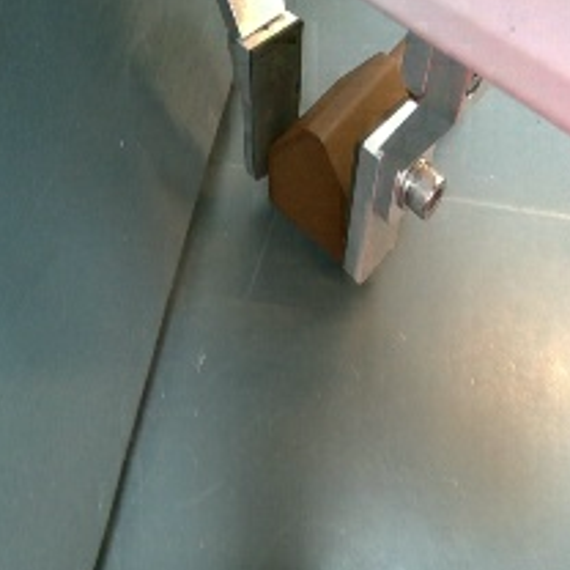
1. Guess how far the point at (x=275, y=461) is from the lens.
12.4 cm
2. From the camera's viewpoint, is the point at (x=297, y=508) closer in than the point at (x=215, y=182)? Answer yes or no.
Yes
3. Find the distance between the point at (x=376, y=475) and the point at (x=242, y=75).
9.7 cm
4. Nearer to camera: the point at (x=108, y=47), or the point at (x=327, y=47)?
The point at (x=108, y=47)
5. 20 cm — is the point at (x=376, y=475) closer than that to the camera? Answer yes or no.
Yes
